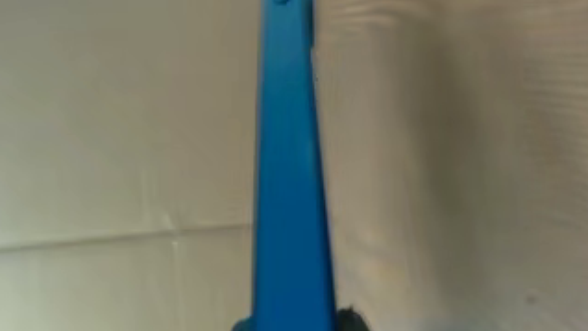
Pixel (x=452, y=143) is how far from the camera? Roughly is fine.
34 cm
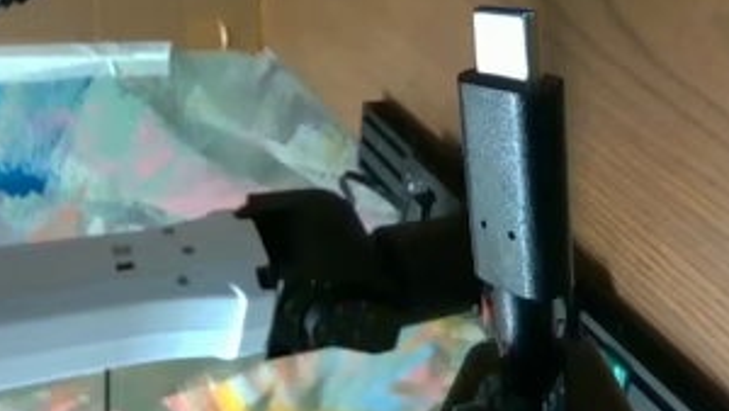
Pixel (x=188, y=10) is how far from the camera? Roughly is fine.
92 cm
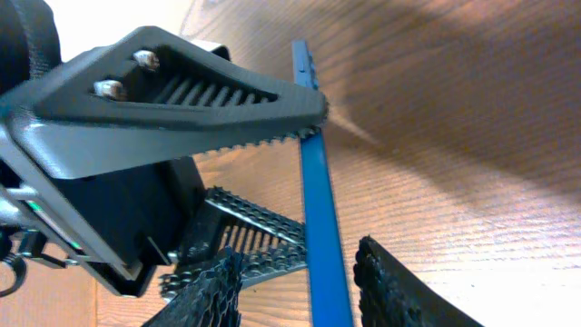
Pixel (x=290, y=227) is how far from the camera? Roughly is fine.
15 cm
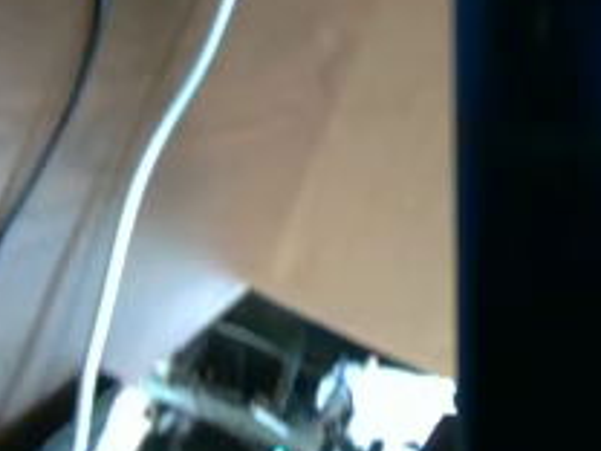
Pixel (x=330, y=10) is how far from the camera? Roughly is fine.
77 cm
